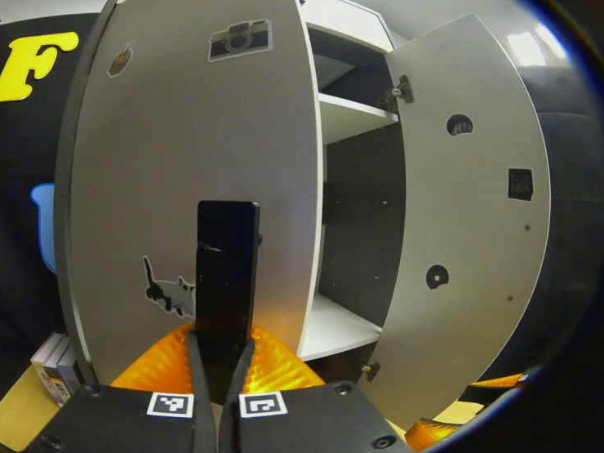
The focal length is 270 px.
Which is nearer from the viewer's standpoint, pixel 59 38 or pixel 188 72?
pixel 188 72

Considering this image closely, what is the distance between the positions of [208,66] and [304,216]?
0.437ft

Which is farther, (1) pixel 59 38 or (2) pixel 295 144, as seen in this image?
(1) pixel 59 38

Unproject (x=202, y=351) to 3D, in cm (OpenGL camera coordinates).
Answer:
(-4.7, -7.8, -11.8)

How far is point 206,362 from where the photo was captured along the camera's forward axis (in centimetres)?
11.8

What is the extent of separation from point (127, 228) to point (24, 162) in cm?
31.4

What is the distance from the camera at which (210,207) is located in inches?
4.63

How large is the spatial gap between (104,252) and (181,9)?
244 mm

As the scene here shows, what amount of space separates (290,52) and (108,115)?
0.146 metres

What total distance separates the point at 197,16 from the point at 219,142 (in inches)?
5.31

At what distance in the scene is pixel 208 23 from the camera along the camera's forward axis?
136mm

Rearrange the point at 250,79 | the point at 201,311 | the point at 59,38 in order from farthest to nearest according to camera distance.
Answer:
the point at 59,38 > the point at 250,79 > the point at 201,311

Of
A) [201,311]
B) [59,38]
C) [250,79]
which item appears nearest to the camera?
[201,311]

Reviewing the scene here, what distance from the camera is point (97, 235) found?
146 millimetres

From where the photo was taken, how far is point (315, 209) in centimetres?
14.8

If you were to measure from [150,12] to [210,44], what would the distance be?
0.291 ft

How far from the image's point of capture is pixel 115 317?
0.152 meters

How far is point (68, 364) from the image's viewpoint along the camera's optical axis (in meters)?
0.128

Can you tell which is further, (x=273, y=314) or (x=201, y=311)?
(x=273, y=314)

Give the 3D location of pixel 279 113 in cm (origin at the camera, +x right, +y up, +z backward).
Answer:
(-1.0, 7.8, -14.6)

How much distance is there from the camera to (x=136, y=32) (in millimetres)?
129

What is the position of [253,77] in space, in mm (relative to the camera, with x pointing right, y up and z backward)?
(-24, 110, -143)

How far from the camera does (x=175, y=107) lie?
14.4cm
